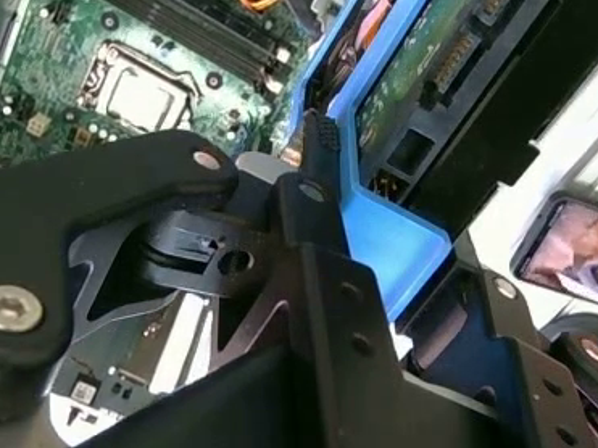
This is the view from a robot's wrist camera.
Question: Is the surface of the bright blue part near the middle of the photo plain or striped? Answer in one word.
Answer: Plain

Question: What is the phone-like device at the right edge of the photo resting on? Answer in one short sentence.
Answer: It is resting on a white surface.

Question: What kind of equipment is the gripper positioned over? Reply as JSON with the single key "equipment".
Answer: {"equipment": "open computer"}

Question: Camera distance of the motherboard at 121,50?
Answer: 418 millimeters

